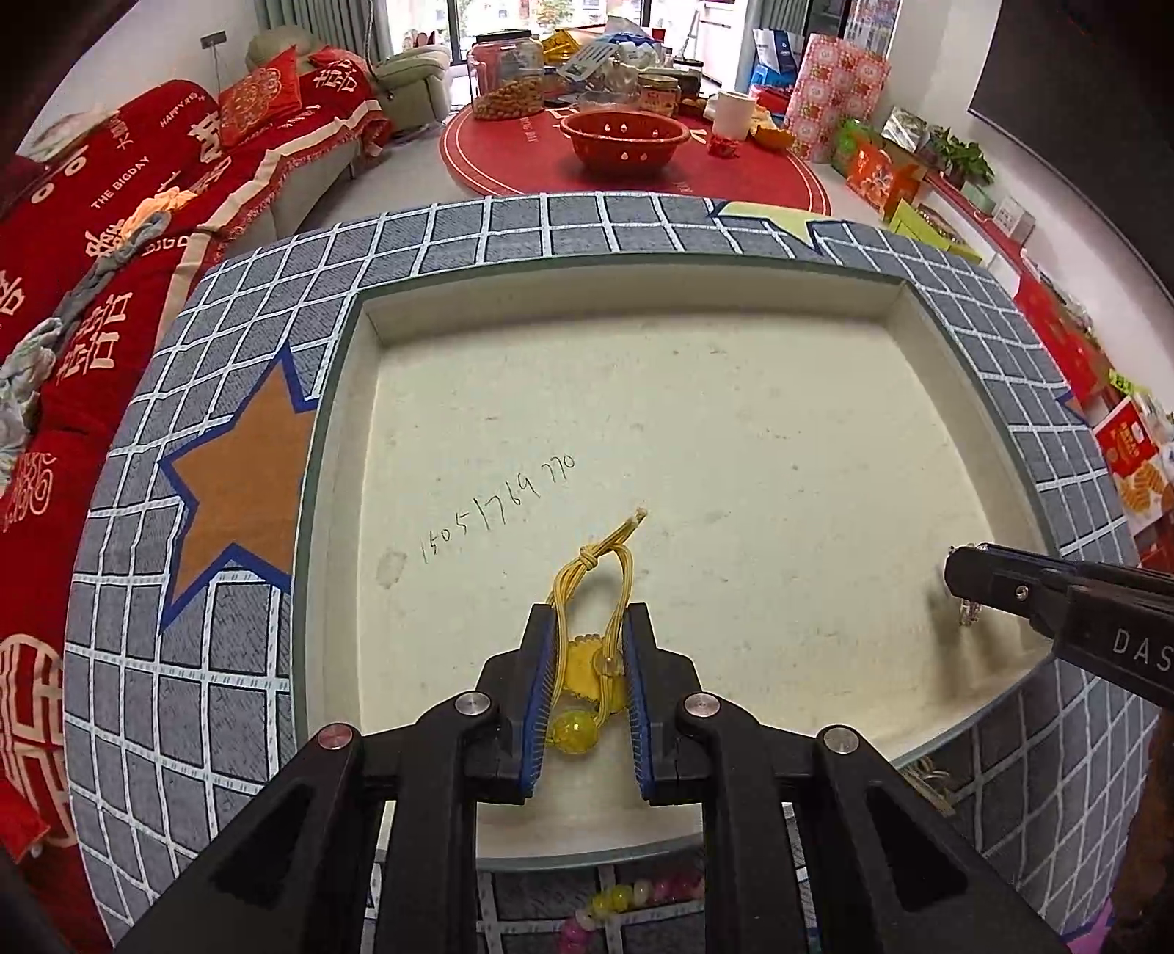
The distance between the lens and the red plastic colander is 0.438 m.
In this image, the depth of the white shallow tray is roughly 0.170 m.
